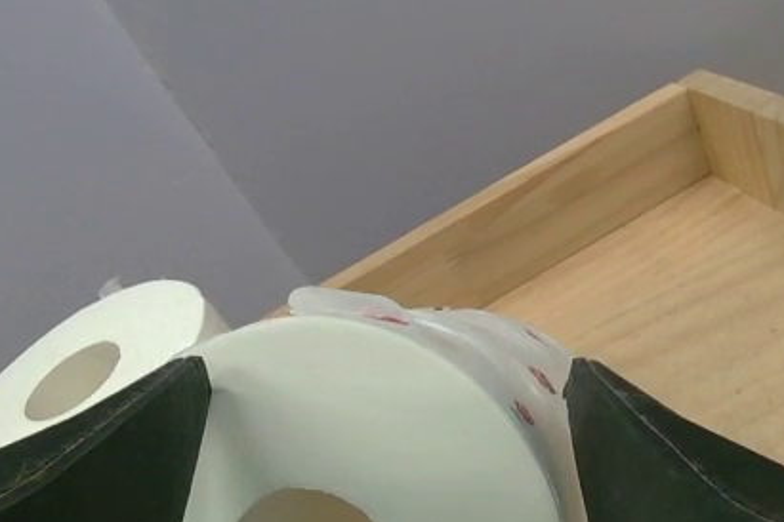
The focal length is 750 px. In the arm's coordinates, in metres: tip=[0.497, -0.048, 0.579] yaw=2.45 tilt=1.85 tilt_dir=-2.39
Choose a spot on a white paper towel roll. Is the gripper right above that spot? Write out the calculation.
White paper towel roll: at (117, 340)
Spot straight below the gripper: (385, 375)
Offset right in the image ≈ -0.114 m
Offset up in the image ≈ 0.091 m
Image right, in the arm's axes = (cos(yaw), sin(yaw)) = (cos(2.45), sin(2.45)) = (-0.770, 0.638)
Image up, in the arm's axes = (-sin(yaw), cos(yaw)) = (-0.638, -0.770)
Move = offset right × image right + offset up × image up = -0.114 × (-0.770, 0.638) + 0.091 × (-0.638, -0.770) = (0.030, -0.143) m
Goal = tip + move = (0.497, -0.048) + (0.030, -0.143) = (0.527, -0.191) m
Distance to move = √(0.030² + (-0.143)²) = 0.146 m
Lined up (within 0.02 m)? 0.146 ≥ 0.02, so no
